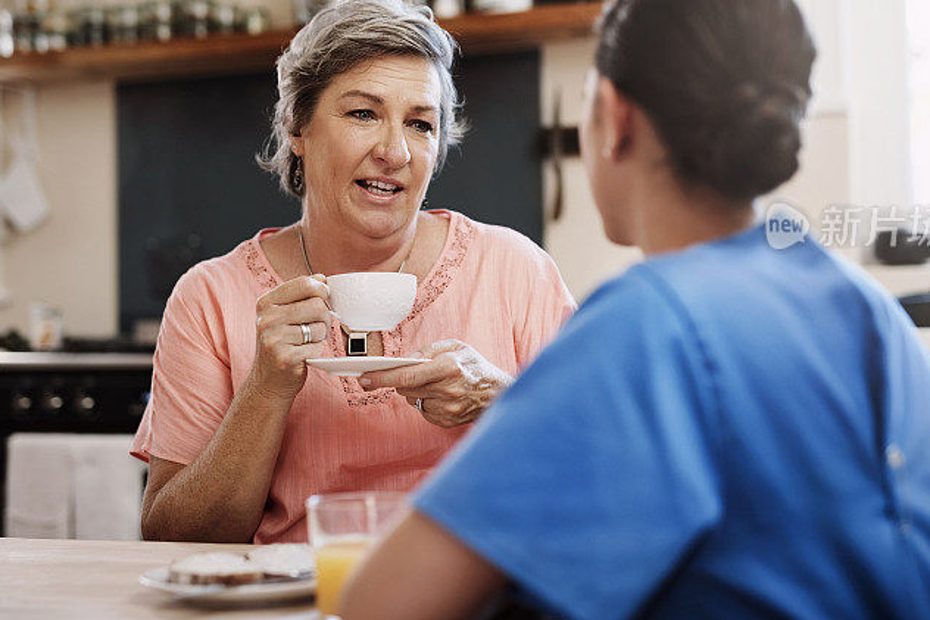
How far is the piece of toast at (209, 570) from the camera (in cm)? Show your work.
Edge pixels: (168, 571), (262, 571)
Real size ≈ 8.8 cm
Apparent size = 262 - 168 = 94 px
Focal length ≈ 1100 px
Distance from the camera = focal length × real size / apparent size = 1100 × 8.8 / 94 = 103.0 cm
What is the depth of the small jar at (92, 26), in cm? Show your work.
Edge pixels: (92, 5), (92, 46)
Real size ≈ 15.0 cm
Apparent size = 46 - 5 = 41 px
Distance from the camera = focal length × real size / apparent size = 1100 × 15.0 / 41 = 402.4 cm
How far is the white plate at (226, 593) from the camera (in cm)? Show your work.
Edge pixels: (139, 582), (314, 594)
Real size ≈ 15.8 cm
Apparent size = √((314 - 139)² + (594 - 582)²) = 175 px
Distance from the camera = focal length × real size / apparent size = 1100 × 15.8 / 175 = 99.3 cm
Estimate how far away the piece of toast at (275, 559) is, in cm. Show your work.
Edge pixels: (247, 561), (313, 561)
Real size ≈ 6.4 cm
Apparent size = 313 - 247 = 66 px
Distance from the camera = focal length × real size / apparent size = 1100 × 6.4 / 66 = 106.7 cm
